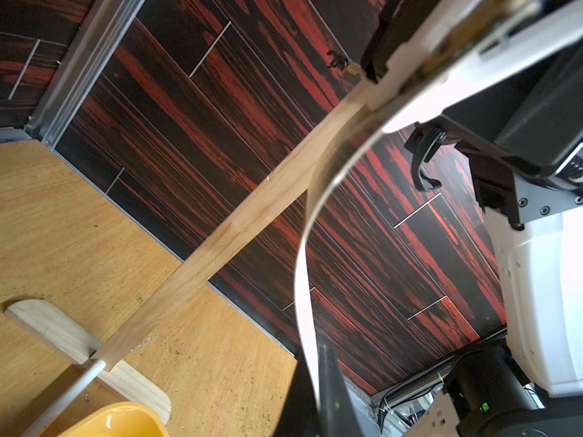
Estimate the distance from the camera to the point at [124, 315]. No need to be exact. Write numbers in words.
Thirty-eight centimetres.
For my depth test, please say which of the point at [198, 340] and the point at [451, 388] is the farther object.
The point at [198, 340].
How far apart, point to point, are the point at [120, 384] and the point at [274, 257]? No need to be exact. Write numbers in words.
Thirty-one centimetres.
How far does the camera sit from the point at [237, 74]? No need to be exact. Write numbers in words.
Forty-two centimetres.
